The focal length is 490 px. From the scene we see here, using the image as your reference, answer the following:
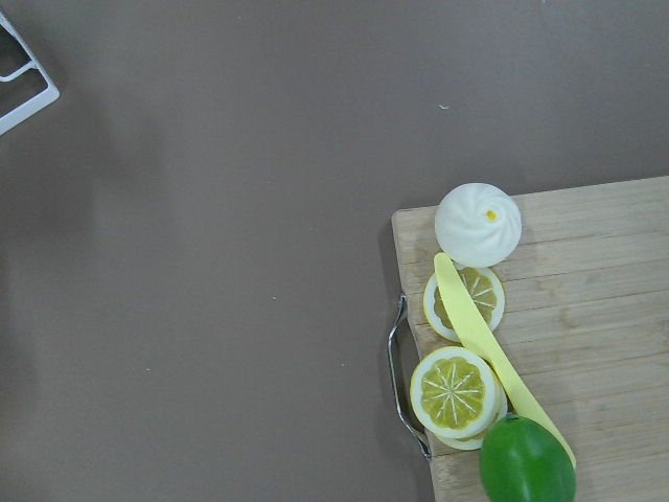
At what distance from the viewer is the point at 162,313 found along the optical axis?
1.155 feet

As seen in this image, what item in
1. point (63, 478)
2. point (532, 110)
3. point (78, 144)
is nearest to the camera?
point (63, 478)

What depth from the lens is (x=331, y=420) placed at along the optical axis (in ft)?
1.136

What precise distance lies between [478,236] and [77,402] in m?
0.298

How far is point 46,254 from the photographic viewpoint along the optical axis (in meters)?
0.354

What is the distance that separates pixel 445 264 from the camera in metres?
0.347

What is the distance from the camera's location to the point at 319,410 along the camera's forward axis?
34.7cm

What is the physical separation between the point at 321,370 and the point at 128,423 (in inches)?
5.47

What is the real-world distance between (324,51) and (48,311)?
0.288 m

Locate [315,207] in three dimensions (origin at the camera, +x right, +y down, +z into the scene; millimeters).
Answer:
(-15, -35, 372)

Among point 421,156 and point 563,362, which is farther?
point 421,156

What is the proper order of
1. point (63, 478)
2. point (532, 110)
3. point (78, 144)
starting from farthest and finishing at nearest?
point (532, 110) → point (78, 144) → point (63, 478)

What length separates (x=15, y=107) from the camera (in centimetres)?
36.6

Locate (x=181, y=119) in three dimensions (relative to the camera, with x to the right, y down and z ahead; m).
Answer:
(-0.119, -0.104, 0.377)

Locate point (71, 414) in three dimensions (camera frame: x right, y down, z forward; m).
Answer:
(-0.183, 0.112, 0.337)

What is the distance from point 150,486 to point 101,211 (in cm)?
19.9

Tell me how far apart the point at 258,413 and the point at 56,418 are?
13.9 centimetres

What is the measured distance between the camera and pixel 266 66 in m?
0.389

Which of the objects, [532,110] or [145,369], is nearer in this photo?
[145,369]

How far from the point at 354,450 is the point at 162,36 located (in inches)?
13.81

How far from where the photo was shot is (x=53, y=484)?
0.329m

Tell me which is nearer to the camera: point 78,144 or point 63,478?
point 63,478

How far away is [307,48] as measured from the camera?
39.4cm
